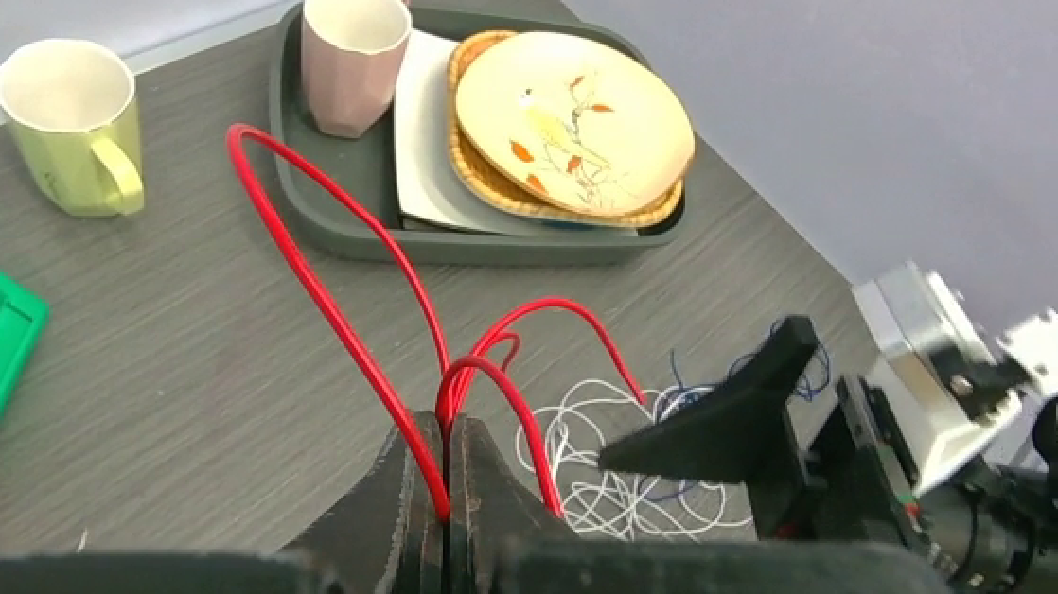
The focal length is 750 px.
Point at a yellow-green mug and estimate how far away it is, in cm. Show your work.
Pixel: (65, 91)
Edges: (60, 38), (75, 215)
Apparent size = √((75 − 60)² + (215 − 38)²) = 178 px
Actual size ≈ 12.2 cm
Depth = focal length × actual size / apparent size = 750 × 12.2 / 178 = 51.4 cm
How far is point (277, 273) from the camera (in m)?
0.580
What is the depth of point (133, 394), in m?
0.510
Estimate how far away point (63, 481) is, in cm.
47.4
